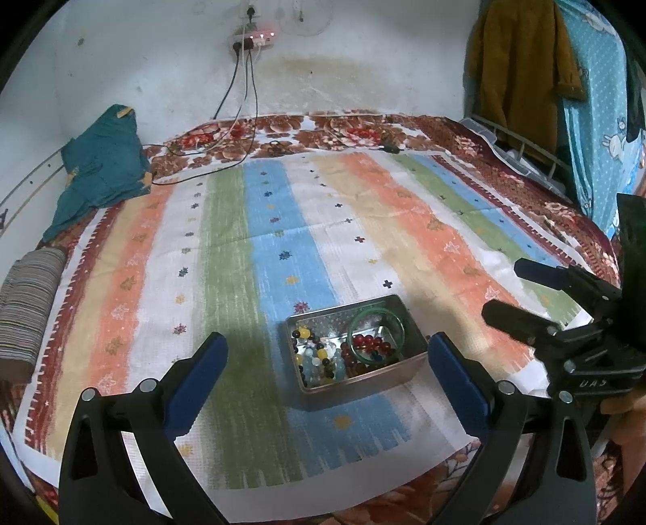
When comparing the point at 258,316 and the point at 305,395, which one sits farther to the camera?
the point at 258,316

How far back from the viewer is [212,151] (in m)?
0.77

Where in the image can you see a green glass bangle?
(376, 337)

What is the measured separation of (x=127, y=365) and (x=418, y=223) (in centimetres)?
60.2

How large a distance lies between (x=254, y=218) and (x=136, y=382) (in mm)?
389

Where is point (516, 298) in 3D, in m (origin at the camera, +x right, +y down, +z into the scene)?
(0.361, 0.061, 0.370)

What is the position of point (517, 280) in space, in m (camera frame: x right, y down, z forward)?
(0.389, 0.029, 0.400)

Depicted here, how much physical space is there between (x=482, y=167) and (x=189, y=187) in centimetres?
112.8

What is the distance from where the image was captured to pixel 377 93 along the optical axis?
0.95 m

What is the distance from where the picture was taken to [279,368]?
28.1 centimetres

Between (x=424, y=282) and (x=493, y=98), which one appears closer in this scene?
(x=424, y=282)

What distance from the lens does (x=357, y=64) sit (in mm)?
832

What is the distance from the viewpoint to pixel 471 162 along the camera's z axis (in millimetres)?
898

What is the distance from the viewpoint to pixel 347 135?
0.89 meters

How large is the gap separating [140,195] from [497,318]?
0.85 m

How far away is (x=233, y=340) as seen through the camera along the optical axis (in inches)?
11.88

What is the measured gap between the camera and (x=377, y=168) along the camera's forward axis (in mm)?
719

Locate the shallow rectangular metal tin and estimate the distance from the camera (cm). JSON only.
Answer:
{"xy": [357, 347], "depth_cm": 30.9}

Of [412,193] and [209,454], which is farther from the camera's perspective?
[412,193]
